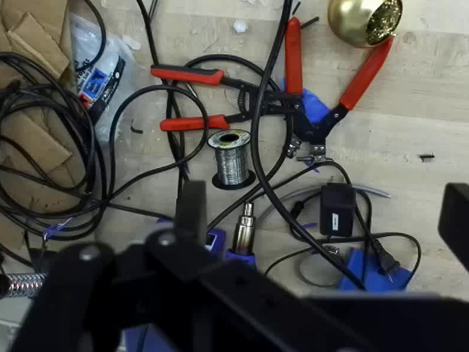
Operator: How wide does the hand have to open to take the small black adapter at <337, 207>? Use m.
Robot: Somewhere near 0.040 meters.
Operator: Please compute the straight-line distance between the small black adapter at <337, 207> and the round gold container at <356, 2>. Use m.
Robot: It comes to 0.222 meters.
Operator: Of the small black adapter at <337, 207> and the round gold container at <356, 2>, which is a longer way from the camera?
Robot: The small black adapter is the more distant one.
